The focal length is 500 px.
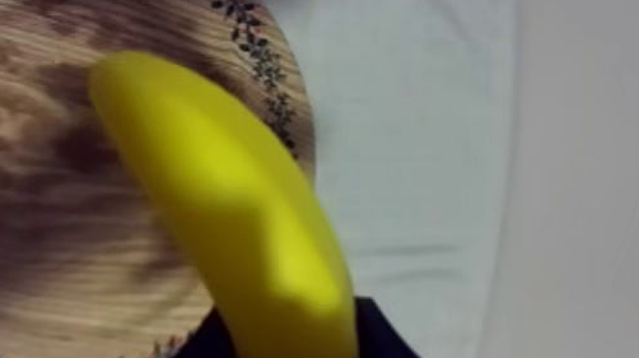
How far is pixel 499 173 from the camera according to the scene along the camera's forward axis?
0.420 meters

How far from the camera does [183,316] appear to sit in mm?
304

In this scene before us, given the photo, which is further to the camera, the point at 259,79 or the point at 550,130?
the point at 550,130

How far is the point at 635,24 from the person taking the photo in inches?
13.10

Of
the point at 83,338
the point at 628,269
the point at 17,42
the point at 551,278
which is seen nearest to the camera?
the point at 17,42

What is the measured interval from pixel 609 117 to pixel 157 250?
0.362 m

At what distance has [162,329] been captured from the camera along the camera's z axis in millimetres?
298

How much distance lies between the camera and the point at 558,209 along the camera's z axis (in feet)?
1.313

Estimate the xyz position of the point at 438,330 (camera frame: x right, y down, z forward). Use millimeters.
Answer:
(107, 134, 419)

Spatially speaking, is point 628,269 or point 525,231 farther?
point 525,231

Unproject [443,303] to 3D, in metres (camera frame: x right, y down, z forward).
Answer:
(0.109, 0.109, 0.415)

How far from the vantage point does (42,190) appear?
0.852 ft

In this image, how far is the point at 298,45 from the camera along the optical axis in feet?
1.046

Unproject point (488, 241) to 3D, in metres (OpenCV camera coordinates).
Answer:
(0.153, 0.055, 0.428)

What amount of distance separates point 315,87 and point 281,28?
0.149 feet

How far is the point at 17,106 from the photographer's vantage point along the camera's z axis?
0.806 feet

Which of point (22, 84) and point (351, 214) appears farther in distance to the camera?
point (351, 214)

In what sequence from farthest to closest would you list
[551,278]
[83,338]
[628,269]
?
[551,278] → [628,269] → [83,338]

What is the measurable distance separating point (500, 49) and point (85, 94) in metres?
0.330

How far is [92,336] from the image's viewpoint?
279 mm

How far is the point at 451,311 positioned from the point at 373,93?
0.208 metres

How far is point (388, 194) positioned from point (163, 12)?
20.7 cm

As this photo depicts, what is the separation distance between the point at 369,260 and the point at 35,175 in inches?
9.59
